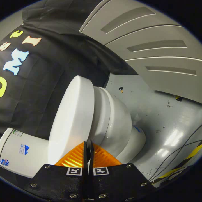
**In this image, which is closer: the surface at column 48, row 122 or the surface at column 97, row 80?
A. the surface at column 48, row 122
B. the surface at column 97, row 80**
A.

**distance camera the surface at column 86, row 72
A. 243.2 centimeters
B. 111.1 centimeters**
B.

**Distance between the surface at column 119, row 63 and the surface at column 97, row 80 please
A. 21.3 centimeters
B. 40.6 centimeters**
B.

**Who is nearer to the camera, the surface at column 109, row 161 or the surface at column 25, row 92?
A. the surface at column 109, row 161
B. the surface at column 25, row 92**
A.

